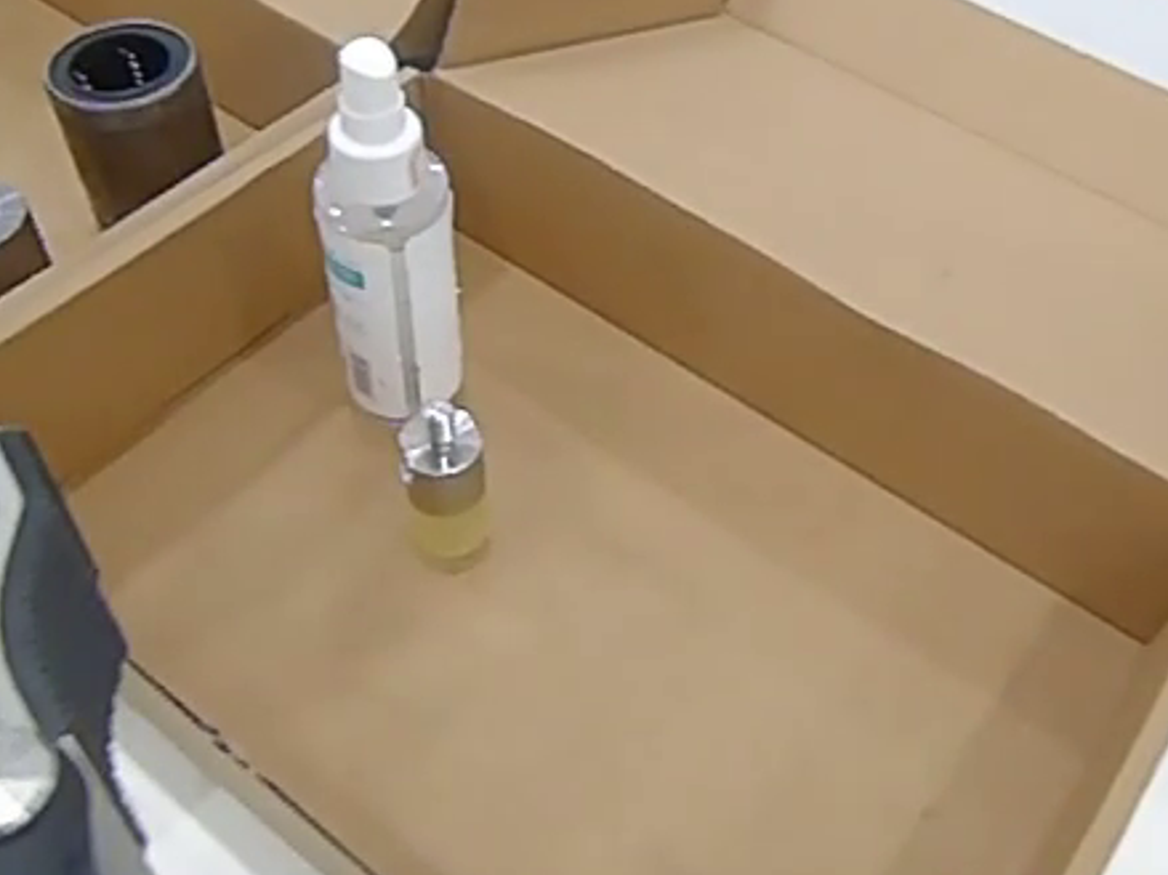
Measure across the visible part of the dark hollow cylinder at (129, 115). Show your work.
Real size ~ 5.1 cm
Opposite edges: (64, 140), (206, 87)
Size in the image = sqrt((206 - 64)**2 + (140 - 87)**2) = 152 px
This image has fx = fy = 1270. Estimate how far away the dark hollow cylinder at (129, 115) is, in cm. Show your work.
Distance = focal length * real size / size in the image = 1270 * 5.1 / 152 = 42.6 cm
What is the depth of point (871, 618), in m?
0.409
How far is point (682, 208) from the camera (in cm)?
43.1
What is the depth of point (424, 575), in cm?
40.3
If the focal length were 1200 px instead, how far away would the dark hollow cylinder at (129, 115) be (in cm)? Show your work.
Distance = focal length * real size / size in the image = 1200 * 5.1 / 152 = 40.3 cm
